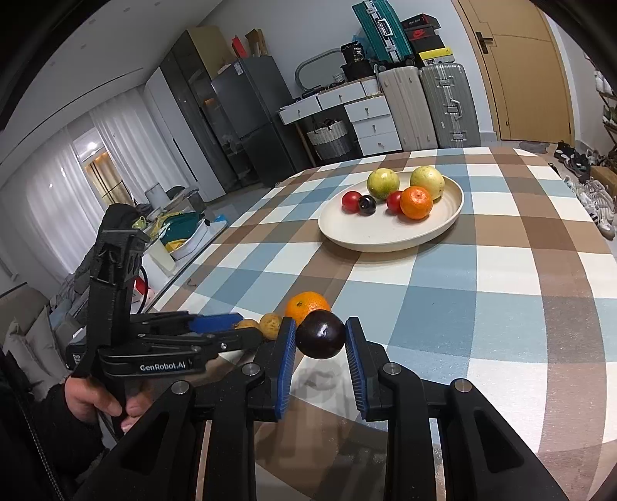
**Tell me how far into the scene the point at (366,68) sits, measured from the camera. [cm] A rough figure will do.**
The estimated depth of the point at (366,68) from the camera is 133cm.

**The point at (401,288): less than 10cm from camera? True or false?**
False.

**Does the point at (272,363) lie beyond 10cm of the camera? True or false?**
False.

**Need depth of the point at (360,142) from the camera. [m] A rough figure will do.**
The camera is separated from the point at (360,142) by 1.80m.

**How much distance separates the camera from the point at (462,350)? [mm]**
From the lens, the point at (462,350) is about 143mm away.

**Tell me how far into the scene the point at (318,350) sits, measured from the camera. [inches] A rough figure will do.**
The point at (318,350) sits 4in from the camera.

